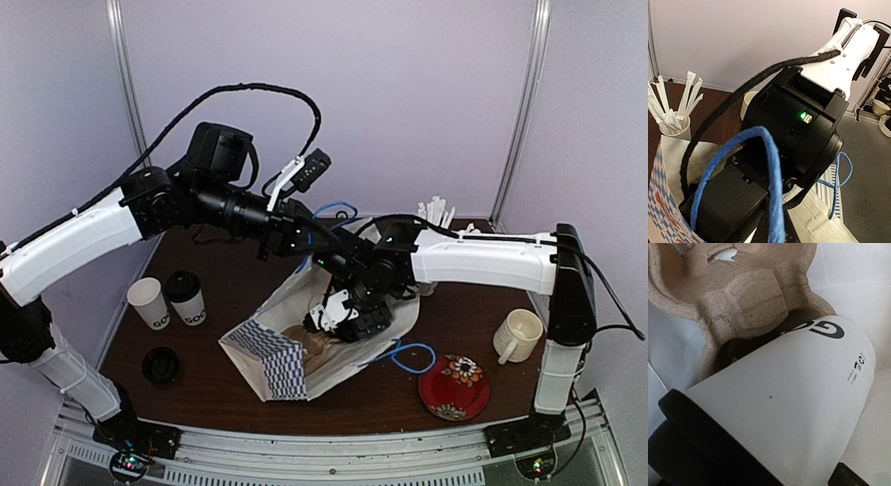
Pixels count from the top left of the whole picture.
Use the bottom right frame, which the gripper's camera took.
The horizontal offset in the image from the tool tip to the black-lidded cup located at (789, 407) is 1.0 centimetres to the right.
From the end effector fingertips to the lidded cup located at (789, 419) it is 4.5 centimetres.
